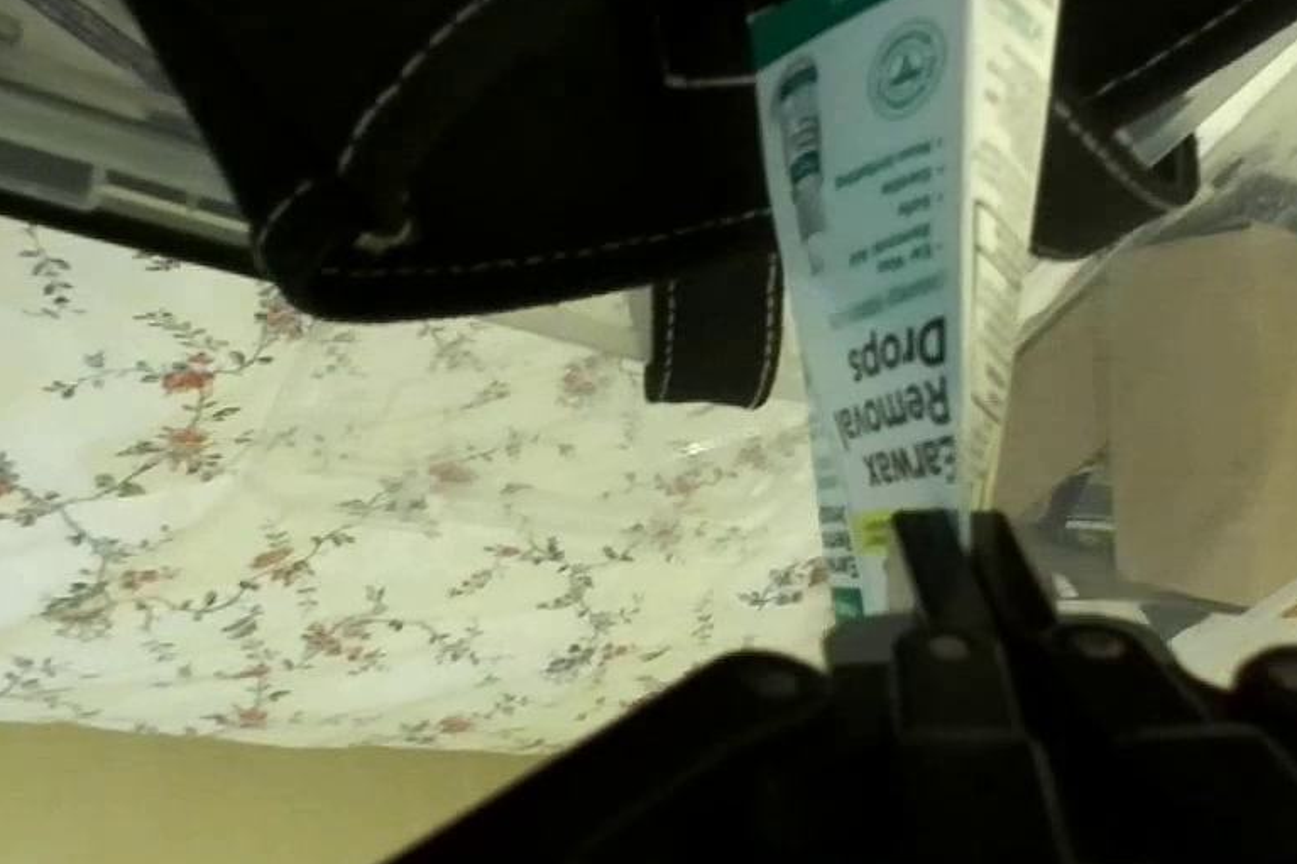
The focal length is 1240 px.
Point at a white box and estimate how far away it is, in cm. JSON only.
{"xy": [890, 217], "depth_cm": 16.6}
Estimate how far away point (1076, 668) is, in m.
0.123
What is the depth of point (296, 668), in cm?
85.1
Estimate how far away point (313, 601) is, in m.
0.794
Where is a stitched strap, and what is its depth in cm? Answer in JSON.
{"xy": [714, 333], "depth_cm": 30.3}
